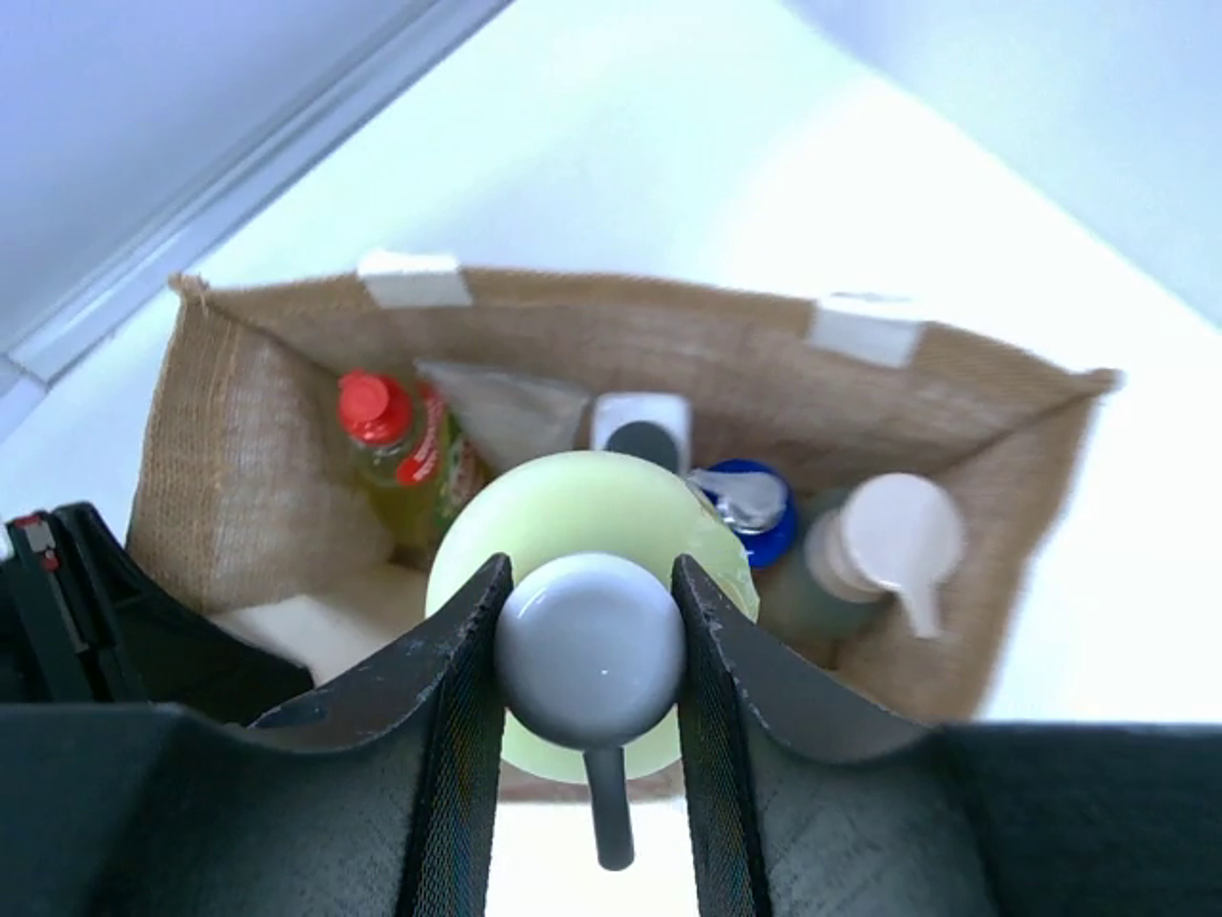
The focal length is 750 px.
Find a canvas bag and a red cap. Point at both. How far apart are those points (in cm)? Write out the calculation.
Canvas bag: pixel (252, 516), depth ≈ 30.4 cm
Red cap: pixel (375, 405), depth ≈ 31.4 cm
Difference across the image ≈ 6.6 cm
Depth difference = 31.4 - 30.4 = 1.0 cm
Distance = sqrt(difference across the image^2 + depth difference^2) = sqrt(6.6^2 + 1.0^2) = 6.7 cm
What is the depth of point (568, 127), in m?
0.584
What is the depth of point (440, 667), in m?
0.090
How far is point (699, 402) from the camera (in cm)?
39.1
